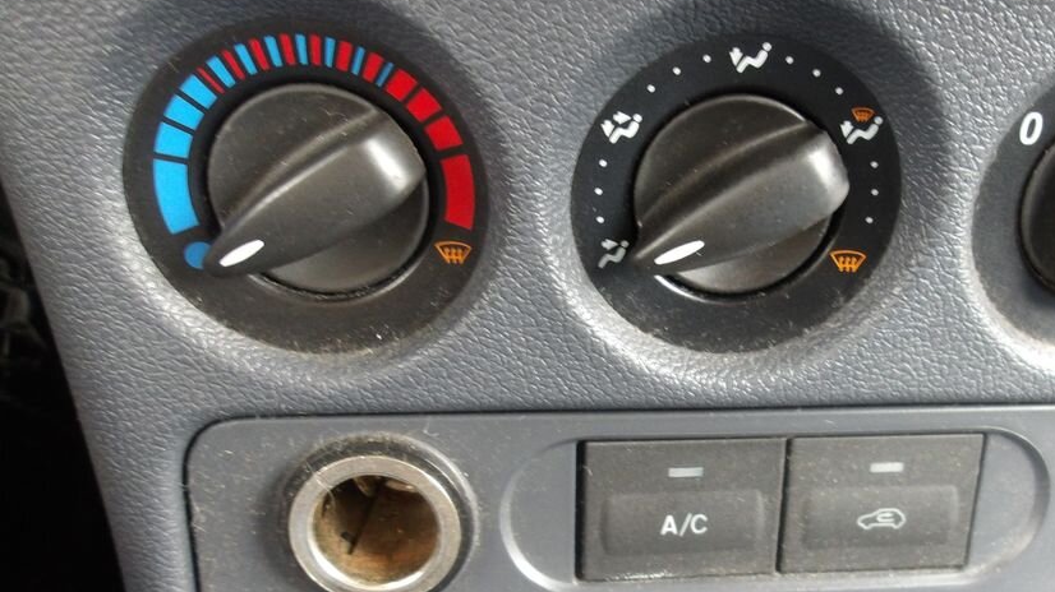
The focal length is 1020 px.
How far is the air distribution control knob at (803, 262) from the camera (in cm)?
16.5
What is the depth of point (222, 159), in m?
0.145
